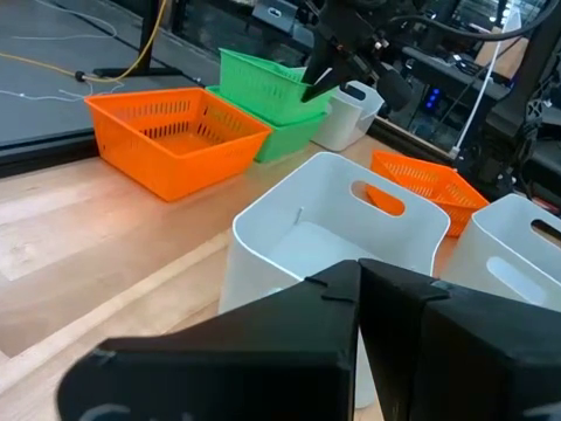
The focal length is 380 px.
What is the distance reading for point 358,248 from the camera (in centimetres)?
39.9

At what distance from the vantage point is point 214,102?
47.5 cm

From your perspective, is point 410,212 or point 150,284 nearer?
point 150,284

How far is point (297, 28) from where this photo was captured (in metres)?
2.00

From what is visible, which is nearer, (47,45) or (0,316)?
(0,316)

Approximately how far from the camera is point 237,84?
1.633 ft

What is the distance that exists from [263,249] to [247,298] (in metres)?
0.10

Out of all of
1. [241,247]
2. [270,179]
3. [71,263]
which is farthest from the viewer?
[270,179]

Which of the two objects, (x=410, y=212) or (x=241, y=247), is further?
(x=410, y=212)

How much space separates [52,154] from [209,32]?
3.48 m

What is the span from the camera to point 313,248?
0.38m

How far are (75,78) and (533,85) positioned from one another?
2.59 m

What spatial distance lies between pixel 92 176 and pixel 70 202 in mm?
46

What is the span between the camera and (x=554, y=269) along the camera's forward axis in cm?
45.7

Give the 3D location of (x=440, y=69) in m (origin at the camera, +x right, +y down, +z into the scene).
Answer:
(0.474, -0.419, 1.077)

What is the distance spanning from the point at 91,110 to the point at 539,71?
62.4cm

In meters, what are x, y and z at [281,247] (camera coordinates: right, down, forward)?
(0.002, 0.035, 0.362)

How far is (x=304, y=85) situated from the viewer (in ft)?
1.50

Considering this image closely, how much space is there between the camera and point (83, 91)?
7.733 feet

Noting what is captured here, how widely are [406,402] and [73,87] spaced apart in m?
2.72

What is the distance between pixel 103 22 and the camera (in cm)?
332.3

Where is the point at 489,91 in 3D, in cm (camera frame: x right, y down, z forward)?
(58.1, -33.2, 99.6)

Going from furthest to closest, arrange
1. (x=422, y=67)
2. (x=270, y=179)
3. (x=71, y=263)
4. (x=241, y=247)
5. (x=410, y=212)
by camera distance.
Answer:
1. (x=422, y=67)
2. (x=270, y=179)
3. (x=410, y=212)
4. (x=71, y=263)
5. (x=241, y=247)
